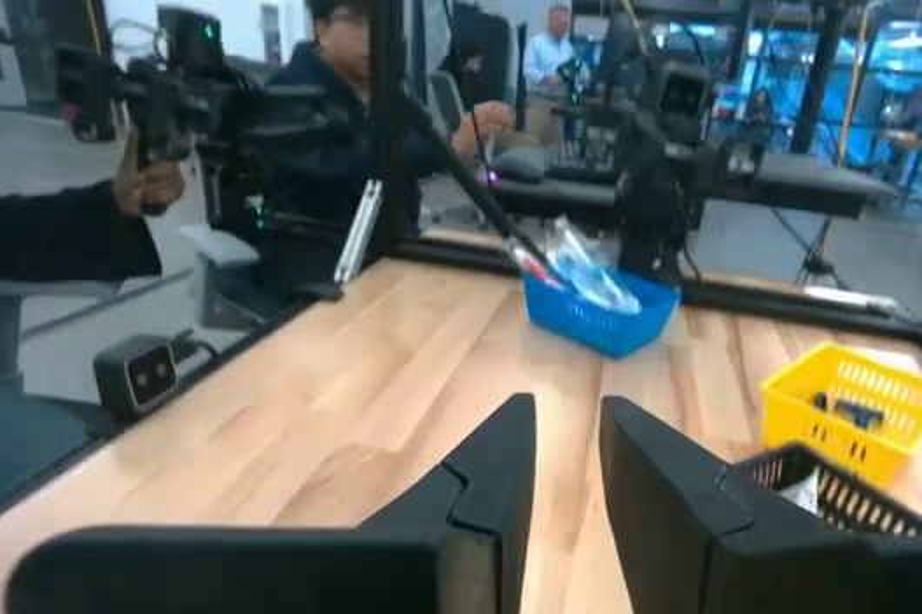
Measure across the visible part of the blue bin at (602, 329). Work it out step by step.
Real span: about 16.1 cm
Edge pixels: (523, 282), (662, 330)
Span in pixels = sqrt((662 - 523)^2 + (330 - 282)^2) = 147 px
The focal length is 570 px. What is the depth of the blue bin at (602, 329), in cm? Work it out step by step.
Distance = focal length * real span / span in pixels = 570 * 16.1 / 147 = 62.4 cm
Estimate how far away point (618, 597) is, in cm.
32.2
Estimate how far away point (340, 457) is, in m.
0.407
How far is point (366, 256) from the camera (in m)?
0.784
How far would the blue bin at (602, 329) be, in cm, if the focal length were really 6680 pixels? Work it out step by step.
Distance = focal length * real span / span in pixels = 6680 * 16.1 / 147 = 731.6 cm
